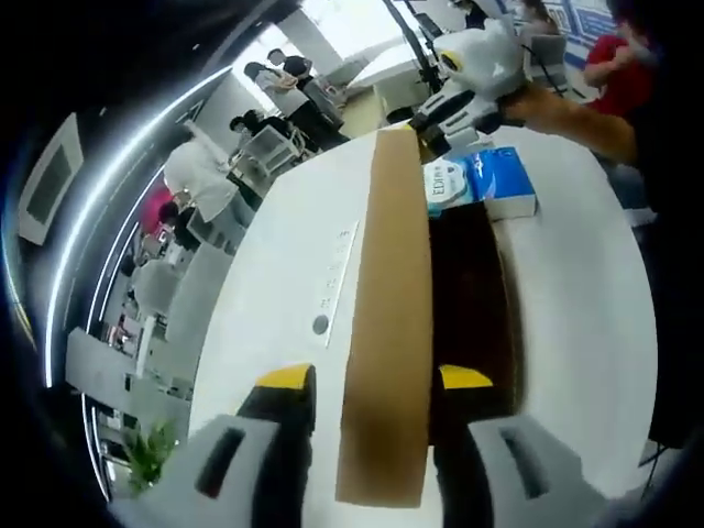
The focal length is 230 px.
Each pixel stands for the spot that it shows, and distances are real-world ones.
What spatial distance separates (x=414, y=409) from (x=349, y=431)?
3.1cm

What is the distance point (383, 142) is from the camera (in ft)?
0.639

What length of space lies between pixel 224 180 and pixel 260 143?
4.039 ft

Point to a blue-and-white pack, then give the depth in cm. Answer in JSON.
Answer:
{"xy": [483, 188], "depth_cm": 33.5}

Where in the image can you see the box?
(473, 297)

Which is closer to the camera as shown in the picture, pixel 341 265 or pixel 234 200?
pixel 341 265

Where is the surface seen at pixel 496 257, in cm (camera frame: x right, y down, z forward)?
(15.4, -1.2, 24.8)

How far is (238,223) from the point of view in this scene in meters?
1.945

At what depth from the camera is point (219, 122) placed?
3958 millimetres

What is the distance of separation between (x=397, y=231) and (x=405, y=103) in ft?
8.383

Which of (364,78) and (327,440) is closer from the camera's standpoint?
(327,440)

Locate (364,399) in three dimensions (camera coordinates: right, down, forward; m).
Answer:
(-0.001, 0.060, 0.094)

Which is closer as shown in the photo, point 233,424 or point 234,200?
point 233,424

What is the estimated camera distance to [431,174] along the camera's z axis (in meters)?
0.382

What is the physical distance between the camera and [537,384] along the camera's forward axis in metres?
0.213

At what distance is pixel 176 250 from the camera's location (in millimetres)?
2387

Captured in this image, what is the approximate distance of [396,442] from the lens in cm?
8.2

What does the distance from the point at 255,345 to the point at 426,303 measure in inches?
21.03

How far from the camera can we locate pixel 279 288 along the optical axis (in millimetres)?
571
